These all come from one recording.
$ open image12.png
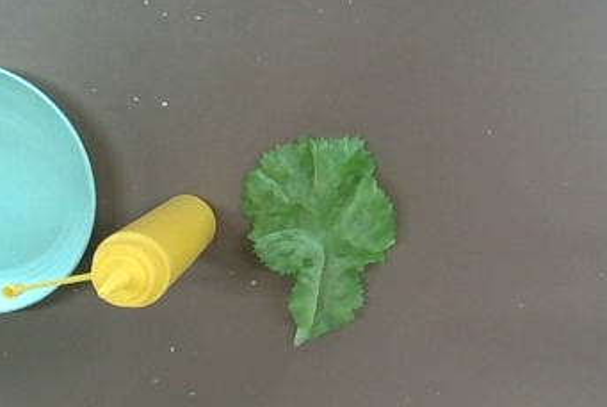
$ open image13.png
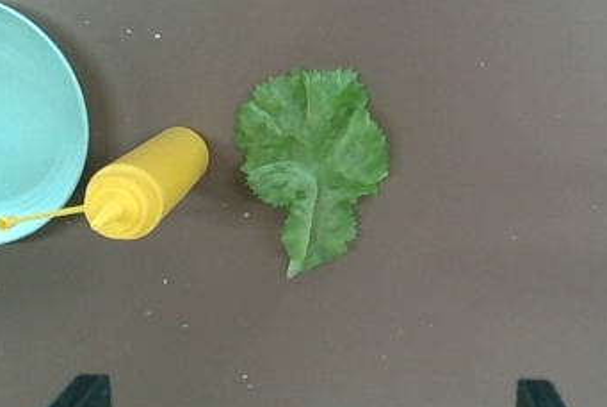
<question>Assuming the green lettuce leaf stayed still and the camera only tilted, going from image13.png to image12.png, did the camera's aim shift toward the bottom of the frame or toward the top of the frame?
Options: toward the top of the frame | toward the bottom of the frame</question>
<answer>toward the top of the frame</answer>
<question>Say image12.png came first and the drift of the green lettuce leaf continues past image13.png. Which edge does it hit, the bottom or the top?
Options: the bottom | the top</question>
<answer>the top</answer>
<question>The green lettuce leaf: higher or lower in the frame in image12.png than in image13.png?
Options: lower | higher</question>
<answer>lower</answer>
